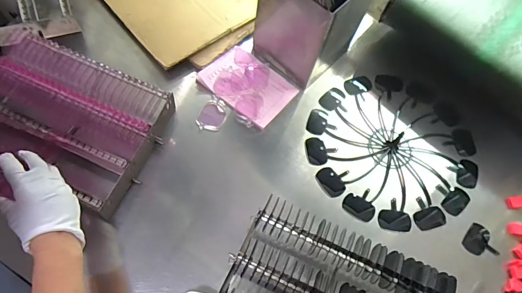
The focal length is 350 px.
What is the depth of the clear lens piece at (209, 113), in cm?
69.0
